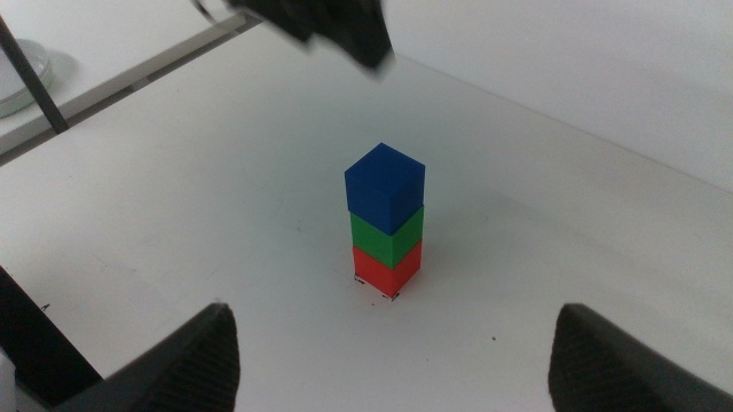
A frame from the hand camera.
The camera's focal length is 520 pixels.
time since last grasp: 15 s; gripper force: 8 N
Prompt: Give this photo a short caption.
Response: Three stacked cubes on a pale surface

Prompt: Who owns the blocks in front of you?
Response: Can't tell from the photo.

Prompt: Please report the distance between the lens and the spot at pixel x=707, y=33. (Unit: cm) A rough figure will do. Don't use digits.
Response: fifty-four centimetres

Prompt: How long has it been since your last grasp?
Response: 15 s

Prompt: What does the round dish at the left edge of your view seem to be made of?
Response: It seems to be made of clear glass or plastic.

